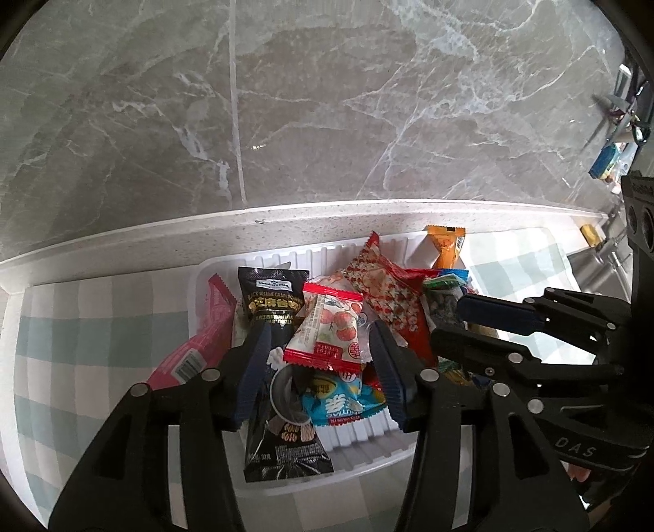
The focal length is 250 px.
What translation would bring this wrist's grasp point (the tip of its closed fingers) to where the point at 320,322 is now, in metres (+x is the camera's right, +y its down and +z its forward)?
(0.001, 0.001, 0.023)

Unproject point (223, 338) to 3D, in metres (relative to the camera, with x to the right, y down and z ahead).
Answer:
(-0.064, 0.049, 0.155)

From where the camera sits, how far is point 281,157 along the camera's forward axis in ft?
0.581

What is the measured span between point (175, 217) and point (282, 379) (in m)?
0.162

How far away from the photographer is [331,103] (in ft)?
0.484

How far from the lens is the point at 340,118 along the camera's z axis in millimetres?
159

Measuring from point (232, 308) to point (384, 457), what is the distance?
0.157m

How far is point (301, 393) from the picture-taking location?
14.3cm

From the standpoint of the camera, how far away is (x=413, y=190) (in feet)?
0.773

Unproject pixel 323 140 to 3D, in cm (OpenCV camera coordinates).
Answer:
(0.3, -9.1, 17.2)

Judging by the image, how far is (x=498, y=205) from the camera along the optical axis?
0.906 feet

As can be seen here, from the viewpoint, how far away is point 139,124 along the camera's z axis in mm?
118

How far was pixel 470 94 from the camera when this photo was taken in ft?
0.481

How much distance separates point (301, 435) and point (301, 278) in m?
0.110

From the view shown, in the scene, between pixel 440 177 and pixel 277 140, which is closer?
pixel 277 140

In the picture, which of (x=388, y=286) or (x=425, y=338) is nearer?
(x=425, y=338)

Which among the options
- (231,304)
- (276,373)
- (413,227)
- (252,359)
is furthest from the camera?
(413,227)

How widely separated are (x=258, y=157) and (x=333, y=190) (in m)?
0.074

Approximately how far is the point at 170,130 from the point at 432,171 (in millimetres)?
226

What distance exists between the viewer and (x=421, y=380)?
0.074 m

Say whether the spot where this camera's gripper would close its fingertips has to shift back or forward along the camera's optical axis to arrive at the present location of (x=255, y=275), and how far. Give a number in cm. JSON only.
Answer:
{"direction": "forward", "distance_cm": 5.0}

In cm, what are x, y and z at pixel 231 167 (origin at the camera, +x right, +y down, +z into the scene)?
(-6.5, -7.2, 17.3)

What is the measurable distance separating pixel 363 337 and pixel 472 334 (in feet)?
0.246

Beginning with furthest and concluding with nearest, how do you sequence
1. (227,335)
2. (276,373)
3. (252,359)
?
(227,335)
(276,373)
(252,359)

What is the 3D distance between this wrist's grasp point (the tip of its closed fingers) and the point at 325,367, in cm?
2.4

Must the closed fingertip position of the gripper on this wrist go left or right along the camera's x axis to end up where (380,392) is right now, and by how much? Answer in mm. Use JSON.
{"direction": "right", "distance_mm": 44}

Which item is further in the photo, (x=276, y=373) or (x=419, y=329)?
(x=419, y=329)
